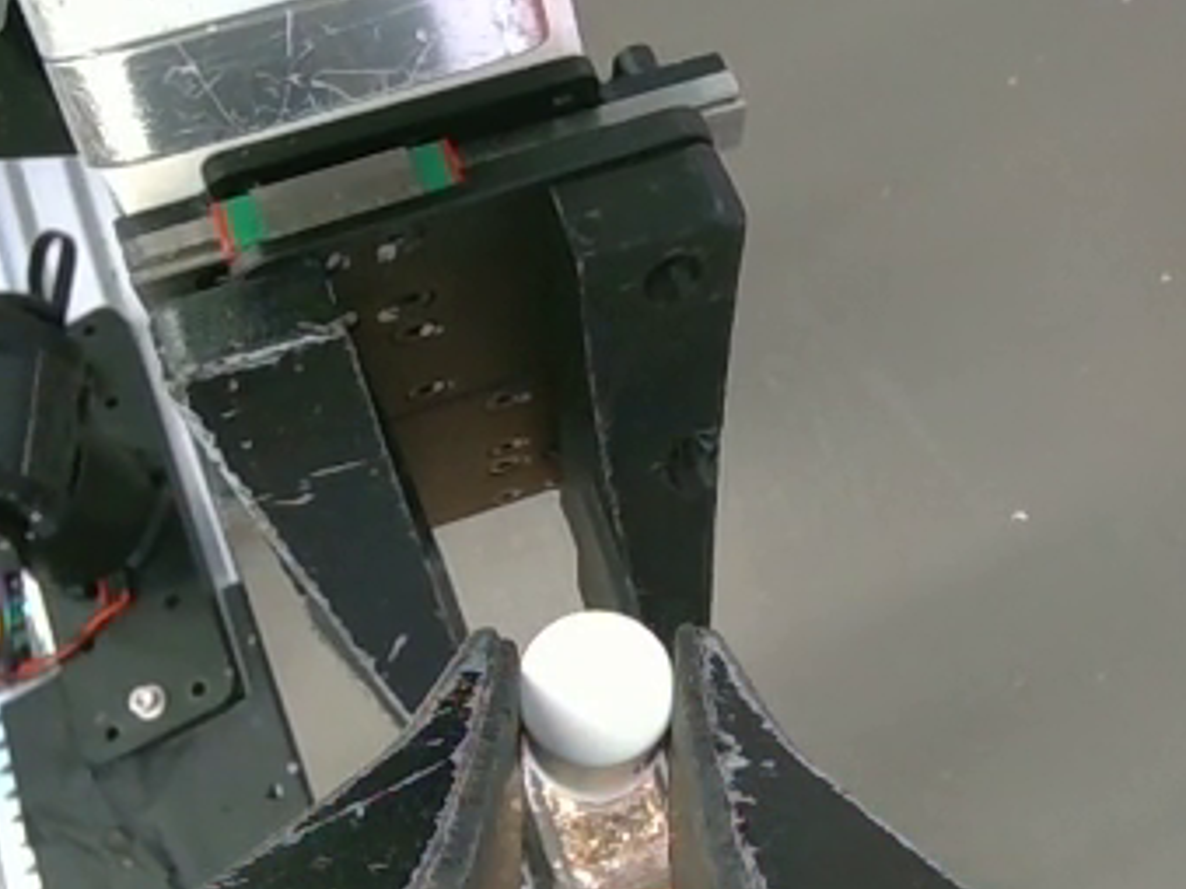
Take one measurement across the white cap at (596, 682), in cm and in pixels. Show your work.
Real span ≈ 1.7 cm
Endpoints: (596, 610), (596, 789)
Span in pixels = 789 - 610 = 179 px
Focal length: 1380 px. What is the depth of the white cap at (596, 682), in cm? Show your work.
Distance = focal length · real span / span in pixels = 1380 · 1.7 / 179 = 13.1 cm
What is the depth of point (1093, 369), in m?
0.505
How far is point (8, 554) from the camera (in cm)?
48.1
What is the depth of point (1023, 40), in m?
0.557
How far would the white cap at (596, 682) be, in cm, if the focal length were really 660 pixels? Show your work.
Distance = focal length · real span / span in pixels = 660 · 1.7 / 179 = 6.3 cm
